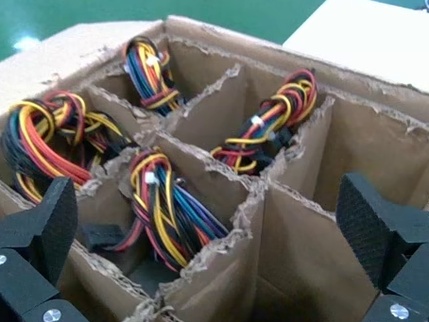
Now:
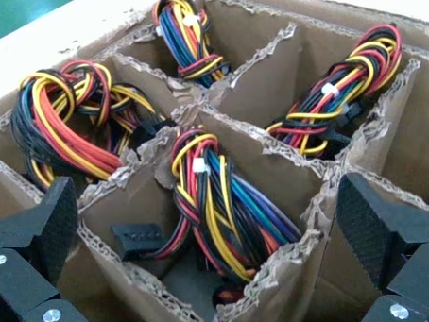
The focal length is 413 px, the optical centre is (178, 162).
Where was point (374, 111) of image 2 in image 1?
[294, 138]
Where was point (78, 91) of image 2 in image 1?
[58, 116]
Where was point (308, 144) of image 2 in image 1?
[241, 164]
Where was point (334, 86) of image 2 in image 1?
[260, 118]
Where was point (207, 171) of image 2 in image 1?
[156, 182]
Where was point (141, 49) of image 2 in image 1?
[112, 81]
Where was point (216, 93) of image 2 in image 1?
[171, 121]
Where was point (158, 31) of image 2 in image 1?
[125, 68]
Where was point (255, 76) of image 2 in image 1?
[205, 107]
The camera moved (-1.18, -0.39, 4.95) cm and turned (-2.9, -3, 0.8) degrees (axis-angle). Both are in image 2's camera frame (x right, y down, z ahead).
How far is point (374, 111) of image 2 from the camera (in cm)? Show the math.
In image 1: (294, 138)
Lens distortion: small
With the camera's turn undone = (294, 138) rotated by (2.9, 3, -0.8) degrees = (318, 115)
Disparity in x = 318 - 374 = -56 px
Pixels from centre = 318 - 178 = 140 px
Depth = (focal length · move right - pixels from centre · move ahead) / disparity = (413 · (-1.18) - 140 · 4.95) / (-56) = (-487.34 - 693) / (-56) = -1180.34 / (-56) = 21.1 cm
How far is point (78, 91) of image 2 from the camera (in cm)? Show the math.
In image 1: (58, 116)
Lens distortion: small
With the camera's turn undone = (58, 116) rotated by (2.9, 3, -0.8) degrees = (80, 97)
Disparity in y = 97 - 91 = 6 px, too small to triangulate
Depth ≈ 23.2 cm
